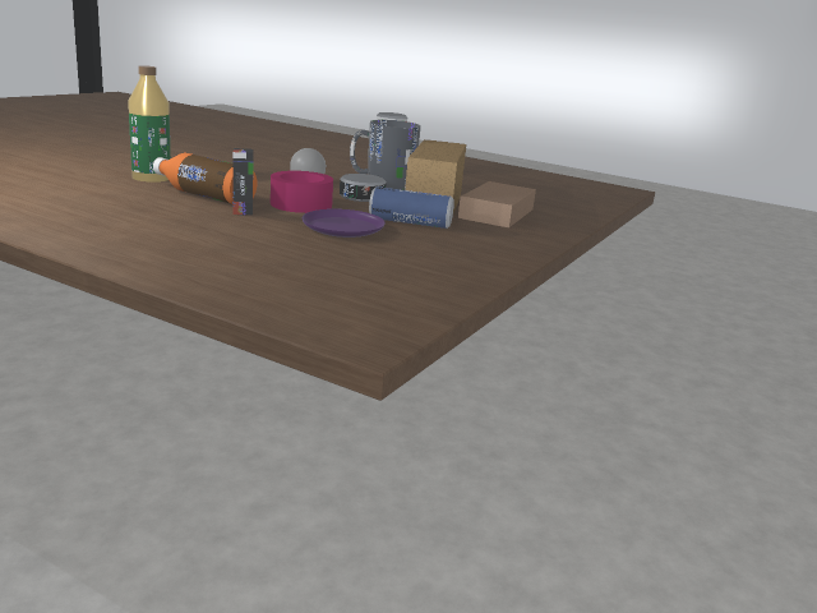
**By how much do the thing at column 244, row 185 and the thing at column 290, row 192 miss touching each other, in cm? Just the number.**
4.3

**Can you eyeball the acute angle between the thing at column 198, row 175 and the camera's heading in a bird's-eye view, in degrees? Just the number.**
61

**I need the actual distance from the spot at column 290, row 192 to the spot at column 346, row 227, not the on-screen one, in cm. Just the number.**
13.3

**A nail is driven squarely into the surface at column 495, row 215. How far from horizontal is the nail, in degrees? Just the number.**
0

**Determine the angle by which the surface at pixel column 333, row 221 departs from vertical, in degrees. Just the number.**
88

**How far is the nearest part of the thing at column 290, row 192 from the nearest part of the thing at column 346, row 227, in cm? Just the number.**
3.4

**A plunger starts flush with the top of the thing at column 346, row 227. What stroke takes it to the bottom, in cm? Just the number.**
1.1

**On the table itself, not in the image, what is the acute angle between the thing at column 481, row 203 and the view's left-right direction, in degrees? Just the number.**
66

